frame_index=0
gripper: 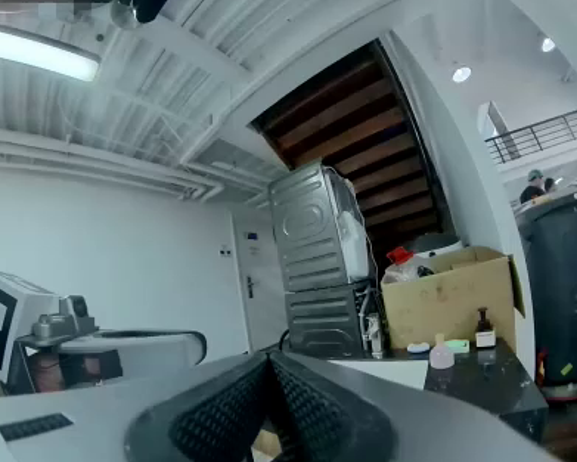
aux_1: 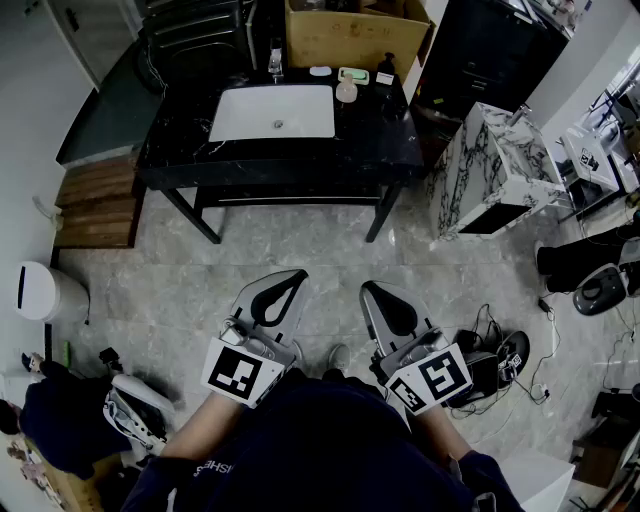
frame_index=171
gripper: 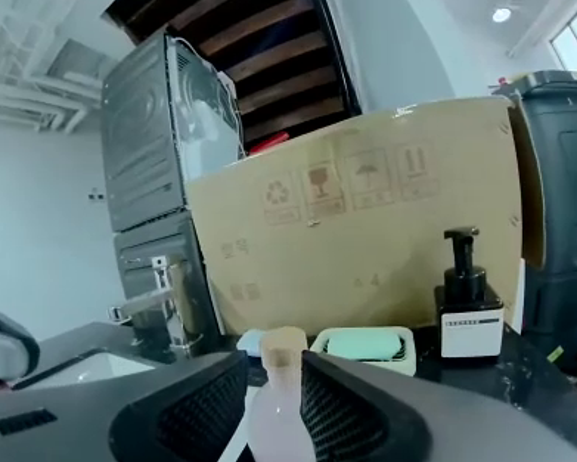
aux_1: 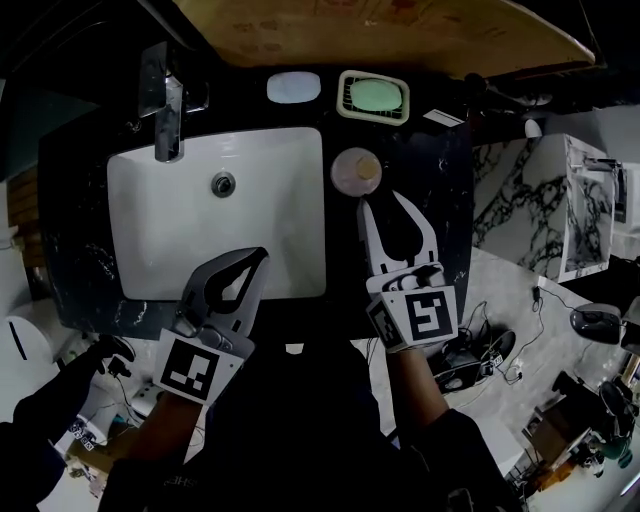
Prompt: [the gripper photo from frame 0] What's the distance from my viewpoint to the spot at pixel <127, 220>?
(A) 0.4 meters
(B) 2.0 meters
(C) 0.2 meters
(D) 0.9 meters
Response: B

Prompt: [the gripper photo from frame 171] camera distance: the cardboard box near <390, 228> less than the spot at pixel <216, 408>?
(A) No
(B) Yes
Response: A

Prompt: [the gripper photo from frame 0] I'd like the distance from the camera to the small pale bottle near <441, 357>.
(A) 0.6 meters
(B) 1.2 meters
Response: A

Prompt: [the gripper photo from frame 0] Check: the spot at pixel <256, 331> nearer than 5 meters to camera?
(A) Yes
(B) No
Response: A

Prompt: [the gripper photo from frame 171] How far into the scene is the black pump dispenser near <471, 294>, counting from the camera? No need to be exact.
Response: 0.2 meters

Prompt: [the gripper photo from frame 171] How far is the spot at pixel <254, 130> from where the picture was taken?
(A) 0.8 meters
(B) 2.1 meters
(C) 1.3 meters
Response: B

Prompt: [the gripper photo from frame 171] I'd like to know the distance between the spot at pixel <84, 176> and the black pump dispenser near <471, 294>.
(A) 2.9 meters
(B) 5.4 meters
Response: A

